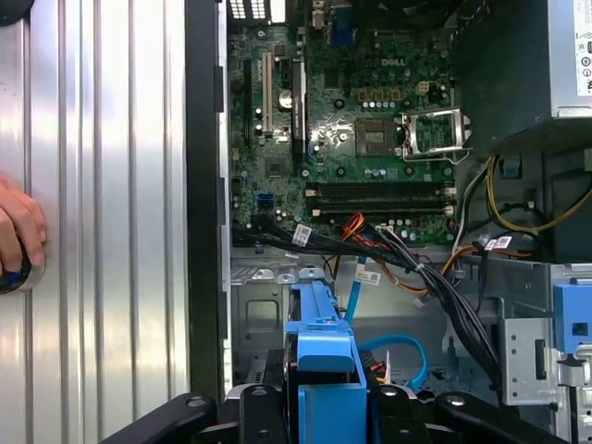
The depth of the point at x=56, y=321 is 41.1 centimetres.
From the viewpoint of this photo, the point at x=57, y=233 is 41.2 centimetres away.
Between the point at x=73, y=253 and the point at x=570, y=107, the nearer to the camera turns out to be the point at x=570, y=107.
